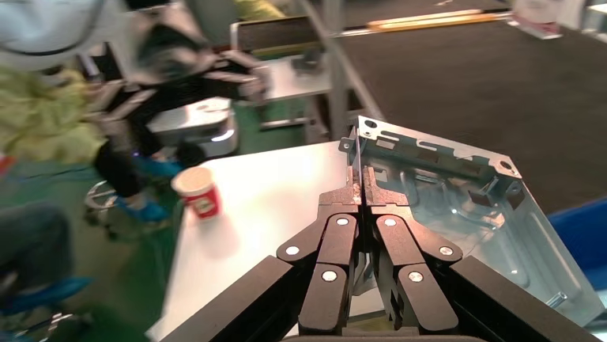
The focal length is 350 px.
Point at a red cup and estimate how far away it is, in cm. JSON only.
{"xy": [194, 185], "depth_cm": 68.1}
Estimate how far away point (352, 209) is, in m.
0.128
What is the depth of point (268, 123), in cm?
240.0
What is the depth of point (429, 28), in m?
0.945
